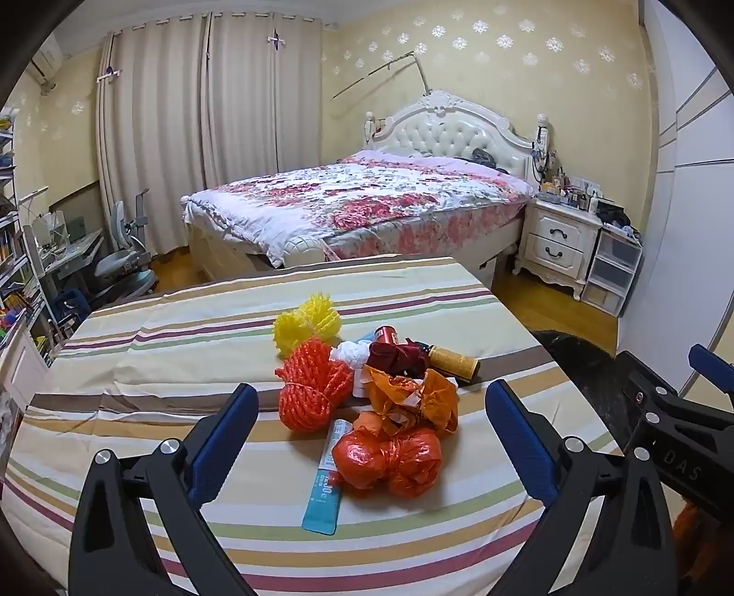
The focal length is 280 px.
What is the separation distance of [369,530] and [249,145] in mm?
3077

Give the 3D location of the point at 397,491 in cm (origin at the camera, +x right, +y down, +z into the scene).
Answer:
(1.8, 12.5, 16.2)

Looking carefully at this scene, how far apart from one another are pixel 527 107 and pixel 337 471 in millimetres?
2453

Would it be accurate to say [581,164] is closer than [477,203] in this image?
No

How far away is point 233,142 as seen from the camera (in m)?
2.175

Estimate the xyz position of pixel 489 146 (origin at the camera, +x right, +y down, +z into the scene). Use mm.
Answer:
(942, -1278, 1824)

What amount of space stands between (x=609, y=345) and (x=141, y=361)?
1.861 m

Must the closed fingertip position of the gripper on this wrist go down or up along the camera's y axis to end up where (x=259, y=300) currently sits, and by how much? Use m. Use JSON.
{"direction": "up", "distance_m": 0.045}

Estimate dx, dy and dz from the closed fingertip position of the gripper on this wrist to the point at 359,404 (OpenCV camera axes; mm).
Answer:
(-10, 52, 113)

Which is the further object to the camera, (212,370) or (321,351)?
(212,370)

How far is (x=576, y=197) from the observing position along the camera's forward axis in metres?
1.463

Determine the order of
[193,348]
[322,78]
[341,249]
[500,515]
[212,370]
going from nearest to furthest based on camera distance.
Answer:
[500,515]
[212,370]
[193,348]
[341,249]
[322,78]

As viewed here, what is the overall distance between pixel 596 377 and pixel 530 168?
192.7 cm

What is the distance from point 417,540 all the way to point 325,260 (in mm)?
578

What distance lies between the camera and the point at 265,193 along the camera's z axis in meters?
1.074

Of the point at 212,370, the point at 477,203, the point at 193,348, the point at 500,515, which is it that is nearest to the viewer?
the point at 500,515

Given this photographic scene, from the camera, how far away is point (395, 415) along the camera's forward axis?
0.604 feet

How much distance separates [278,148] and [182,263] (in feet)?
5.112

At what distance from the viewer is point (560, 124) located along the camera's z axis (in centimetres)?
138.9

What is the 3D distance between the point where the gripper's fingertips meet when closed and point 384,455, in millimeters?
76

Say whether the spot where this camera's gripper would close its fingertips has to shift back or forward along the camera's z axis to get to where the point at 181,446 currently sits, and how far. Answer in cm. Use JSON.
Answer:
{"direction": "back", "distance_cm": 7.0}

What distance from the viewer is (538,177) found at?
1.651 m

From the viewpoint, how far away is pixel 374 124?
2.555 m

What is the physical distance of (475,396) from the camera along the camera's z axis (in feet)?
0.797

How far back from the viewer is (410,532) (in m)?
0.145

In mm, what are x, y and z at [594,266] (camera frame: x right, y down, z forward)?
(1443, -268, 1382)
